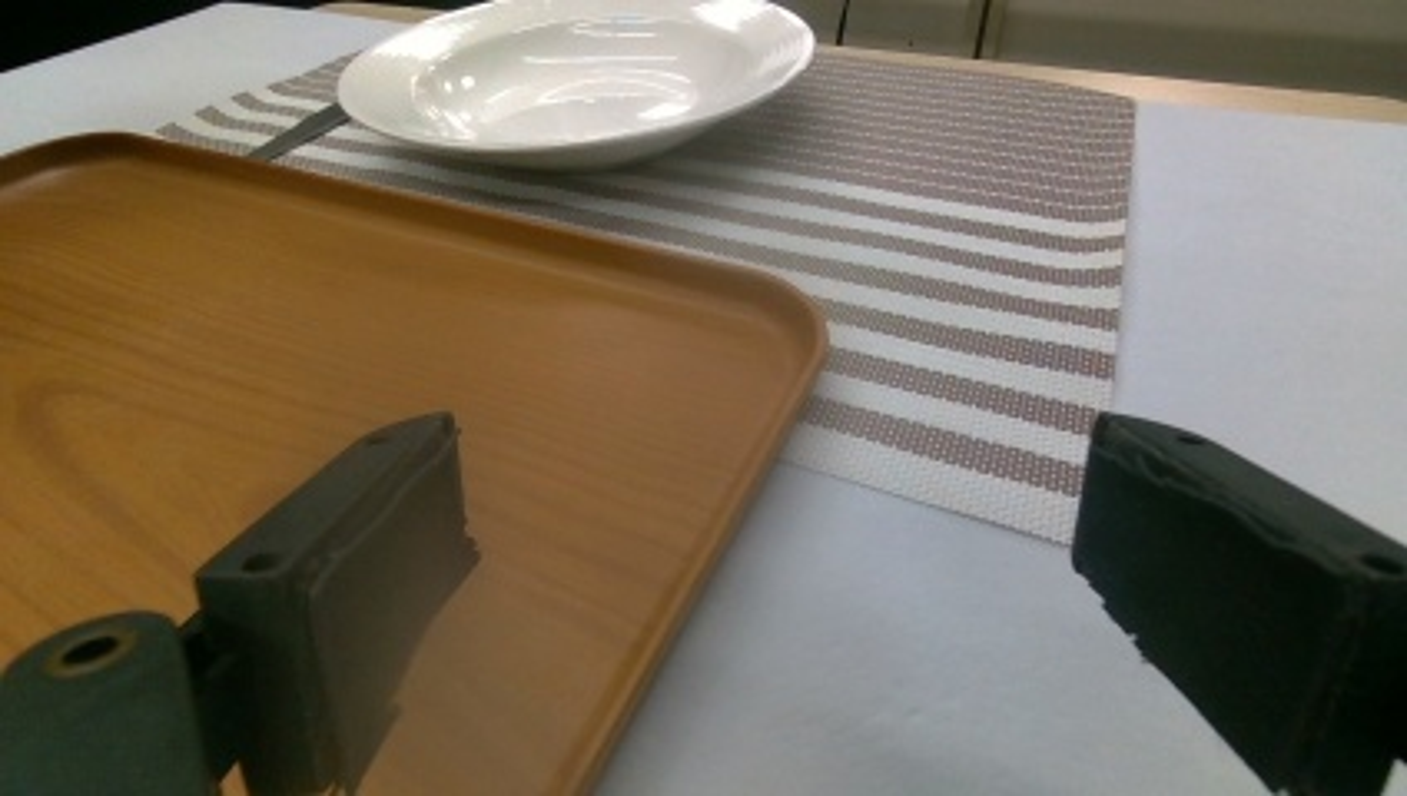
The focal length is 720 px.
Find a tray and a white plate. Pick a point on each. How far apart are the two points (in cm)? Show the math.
Tray: pixel (257, 306), depth ~ 23.8 cm
White plate: pixel (549, 84), depth ~ 36.7 cm
Difference in the image plane ~ 14.7 cm
Depth difference = 36.7 - 23.8 = 12.9 cm
Distance = sqrt(difference in the image plane**2 + depth difference**2) = sqrt(14.7**2 + 12.9**2) = 19.6 cm
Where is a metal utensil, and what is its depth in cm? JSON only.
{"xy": [320, 124], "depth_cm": 36.4}
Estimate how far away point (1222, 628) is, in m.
0.073
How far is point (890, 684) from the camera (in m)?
0.143
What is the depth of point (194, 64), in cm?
44.3
